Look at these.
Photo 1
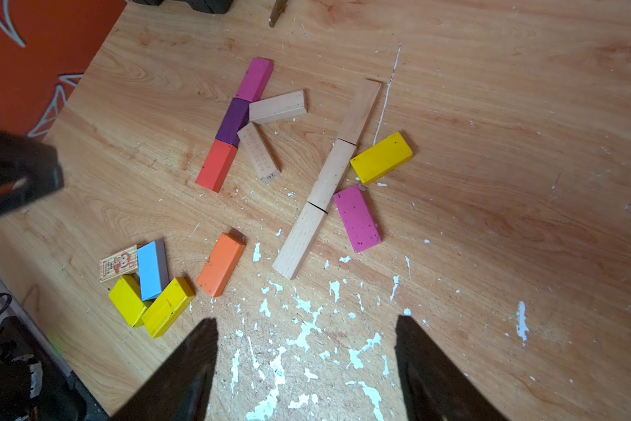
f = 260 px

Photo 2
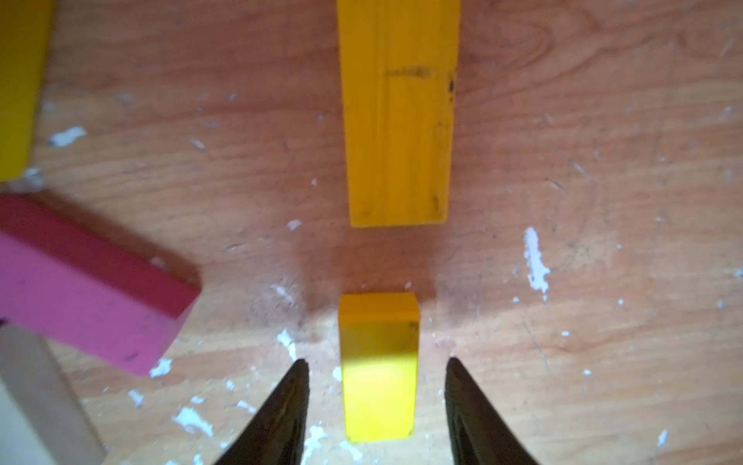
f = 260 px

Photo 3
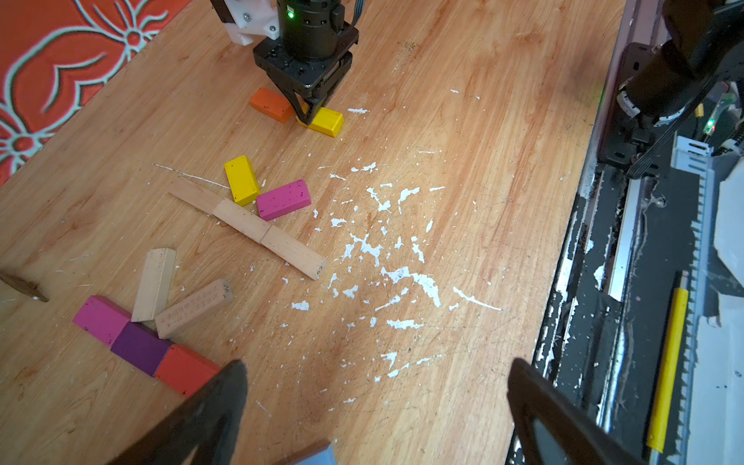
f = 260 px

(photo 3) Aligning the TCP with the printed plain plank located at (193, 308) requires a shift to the left.
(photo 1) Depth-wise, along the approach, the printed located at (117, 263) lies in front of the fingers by 0.192 m.
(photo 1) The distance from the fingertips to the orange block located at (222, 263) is 0.226 m.
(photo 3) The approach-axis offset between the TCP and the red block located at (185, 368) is 0.106 m.
